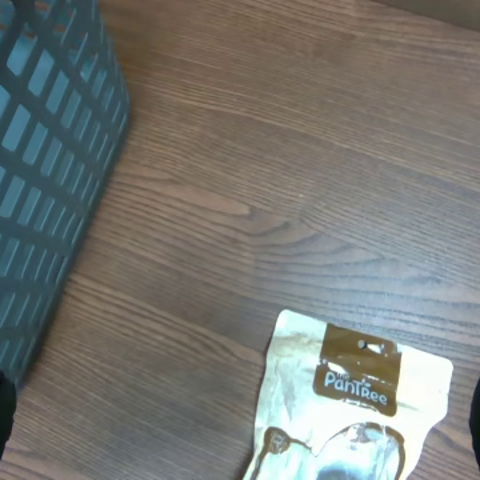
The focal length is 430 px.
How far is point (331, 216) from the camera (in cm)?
41.2
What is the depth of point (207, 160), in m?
0.43
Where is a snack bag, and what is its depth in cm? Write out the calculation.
Location: (356, 388)
Endpoints: (260, 393), (433, 426)
Span in pixels = sqrt((433 - 260)**2 + (426 - 393)**2) = 176 px
Physical span ~ 15.0 cm
Distance = focal length * physical span / span in pixels = 430 * 15.0 / 176 = 36.6 cm
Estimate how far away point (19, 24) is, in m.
0.22
